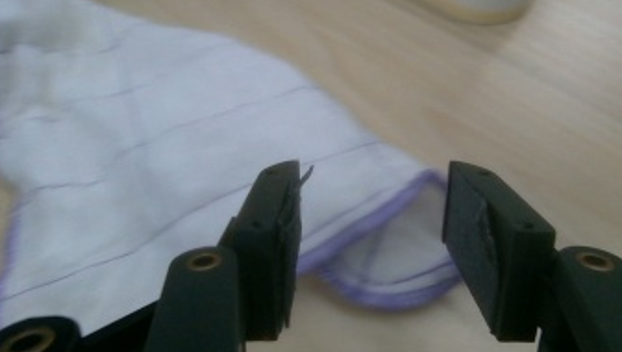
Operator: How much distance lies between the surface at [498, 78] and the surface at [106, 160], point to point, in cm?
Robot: Around 21.3 cm
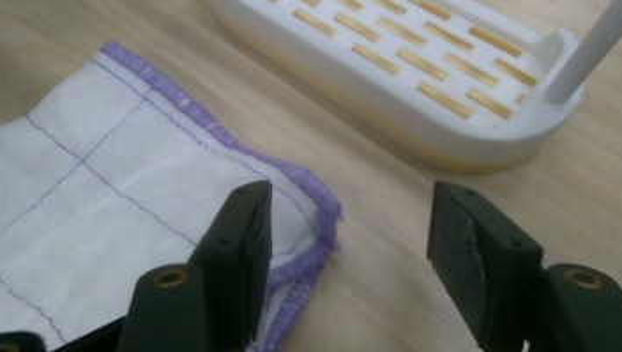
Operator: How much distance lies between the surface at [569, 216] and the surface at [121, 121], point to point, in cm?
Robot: Around 16.9 cm
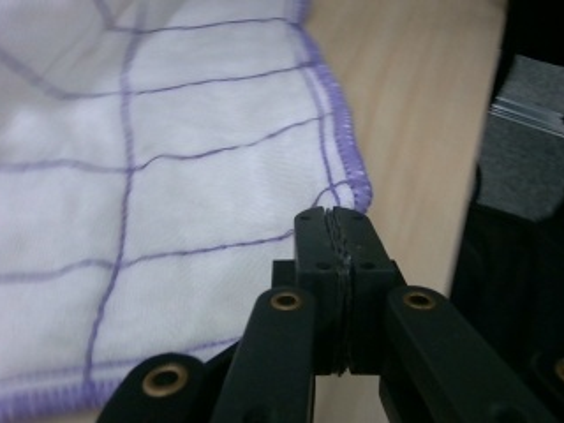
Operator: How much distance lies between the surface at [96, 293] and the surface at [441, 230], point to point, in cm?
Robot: Around 12.8 cm
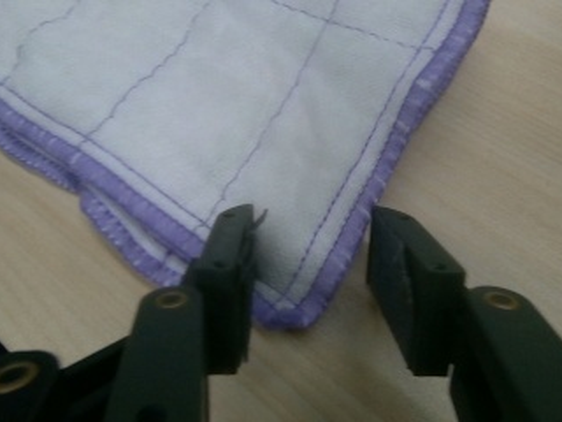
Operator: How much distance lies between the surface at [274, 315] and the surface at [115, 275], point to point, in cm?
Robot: Around 4.9 cm
